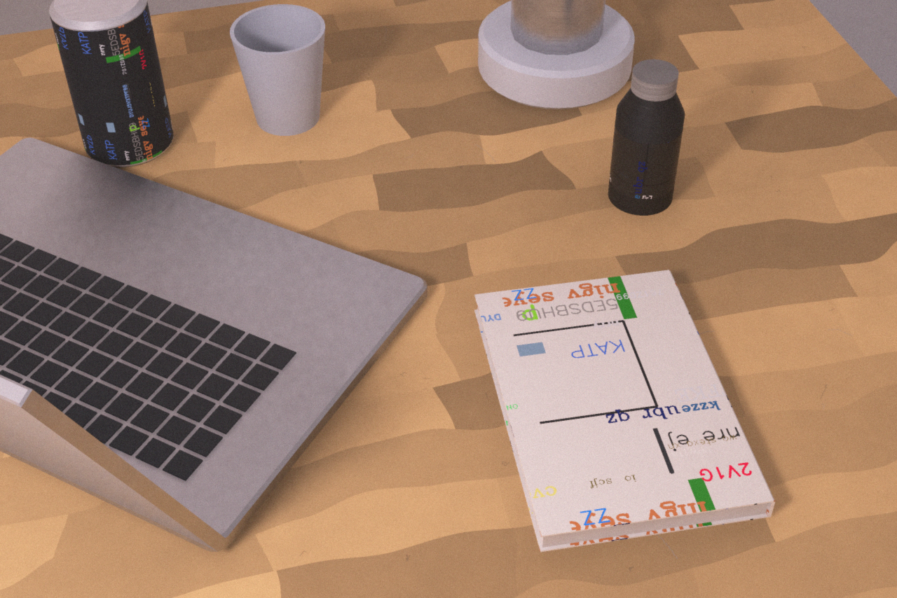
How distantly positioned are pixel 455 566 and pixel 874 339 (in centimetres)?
31.1

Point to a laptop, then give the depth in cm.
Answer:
[173,340], 76.2 cm

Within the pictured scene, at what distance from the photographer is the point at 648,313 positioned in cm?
77.3

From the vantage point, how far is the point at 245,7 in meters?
1.07

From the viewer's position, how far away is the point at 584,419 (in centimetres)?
71.1

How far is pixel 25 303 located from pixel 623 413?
38.3 cm

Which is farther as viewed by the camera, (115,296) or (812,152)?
(812,152)

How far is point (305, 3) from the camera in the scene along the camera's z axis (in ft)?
3.54

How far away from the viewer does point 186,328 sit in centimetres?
77.0

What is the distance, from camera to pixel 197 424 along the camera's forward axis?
714mm

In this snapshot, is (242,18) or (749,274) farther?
(242,18)

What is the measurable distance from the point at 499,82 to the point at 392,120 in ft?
0.29

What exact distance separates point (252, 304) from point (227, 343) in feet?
0.12

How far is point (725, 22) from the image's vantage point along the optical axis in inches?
41.32

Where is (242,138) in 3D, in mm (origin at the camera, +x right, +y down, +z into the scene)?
(-156, -121, 935)

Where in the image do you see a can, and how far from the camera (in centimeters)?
[113, 78], 85.5 centimeters

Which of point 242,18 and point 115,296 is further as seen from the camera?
point 242,18

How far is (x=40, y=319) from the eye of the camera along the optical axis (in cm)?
77.7

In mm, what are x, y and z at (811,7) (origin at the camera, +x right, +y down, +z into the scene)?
(313, -252, 1066)
